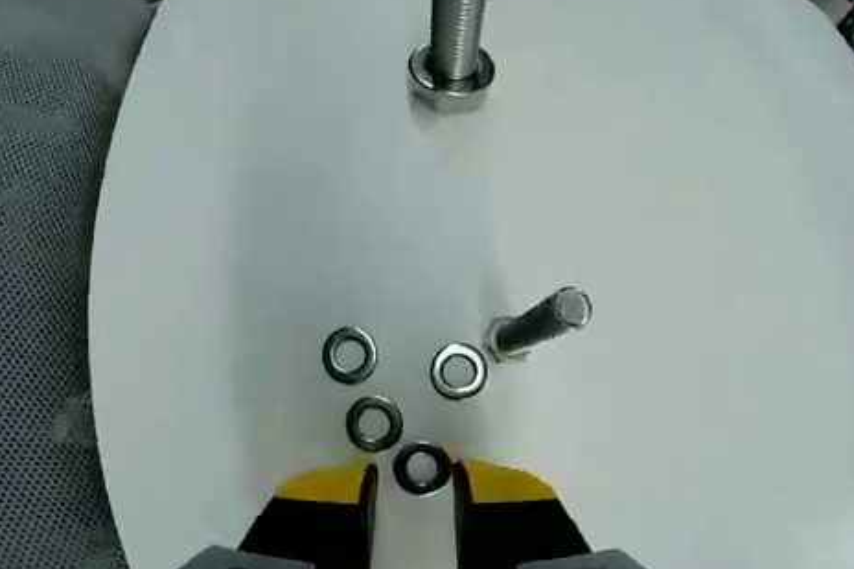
> Width across the washer near (372, 404), please. In centimeters, please. Reply in plain English.
The true width of the washer near (372, 404) is 1.8 cm.
> What's the distance from my viewpoint to the washer near (372, 404), in centimeters? Reply in plain English.
Along the camera's viewing axis, the washer near (372, 404) is 12.5 cm out.
